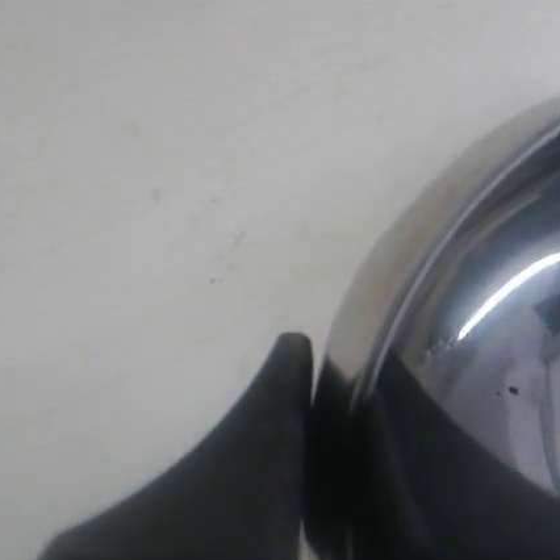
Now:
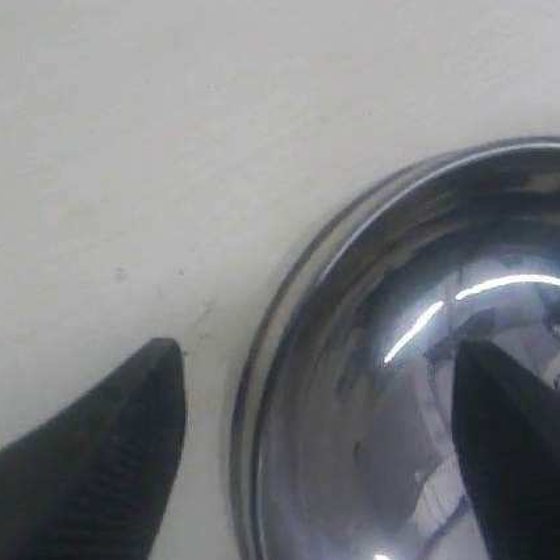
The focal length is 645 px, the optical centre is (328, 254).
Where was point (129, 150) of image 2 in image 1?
[174, 74]
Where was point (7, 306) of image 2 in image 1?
[42, 215]
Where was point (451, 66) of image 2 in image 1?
[488, 31]
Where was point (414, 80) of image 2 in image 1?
[452, 40]
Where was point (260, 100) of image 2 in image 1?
[305, 40]
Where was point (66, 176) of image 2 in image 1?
[110, 92]
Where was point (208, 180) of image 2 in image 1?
[248, 113]
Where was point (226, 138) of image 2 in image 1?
[269, 74]
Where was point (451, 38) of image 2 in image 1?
[490, 4]
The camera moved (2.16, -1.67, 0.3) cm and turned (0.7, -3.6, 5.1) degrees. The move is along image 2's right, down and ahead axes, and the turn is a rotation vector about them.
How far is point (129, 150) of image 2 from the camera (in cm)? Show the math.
In image 1: (174, 74)
Lens distortion: small
Without the rotation = (174, 74) rotated by (-0.7, 3.6, -5.1) degrees = (202, 97)
Parallax in x = 202 - 129 = 73 px
Pixels from centre = 202 - 328 = -126 px
Depth = (focal length * move right - pixels from centre * move ahead) / parallax = (645 * 2.16 - (-126) * 0.3) / 73 = (1393.2 - (-37.8)) / 73 = 1431 / 73 = 19.6 cm
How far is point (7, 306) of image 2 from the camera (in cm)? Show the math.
In image 1: (42, 215)
Lens distortion: small
Without the rotation = (42, 215) rotated by (-0.7, 3.6, -5.1) degrees = (87, 247)
Parallax in x = 87 - 7 = 80 px
Pixels from centre = 87 - 328 = -241 px
Depth = (focal length * move right - pixels from centre * move ahead) / parallax = (645 * 2.16 - (-241) * 0.3) / 80 = (1393.2 - (-72.3)) / 80 = 1465.5 / 80 = 18.3 cm
